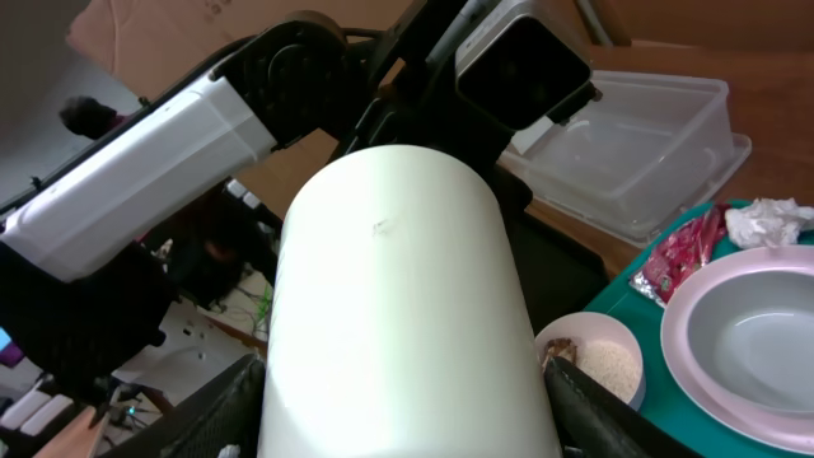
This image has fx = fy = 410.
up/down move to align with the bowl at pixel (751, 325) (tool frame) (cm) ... down by 16.6
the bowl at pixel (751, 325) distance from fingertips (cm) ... 42.8
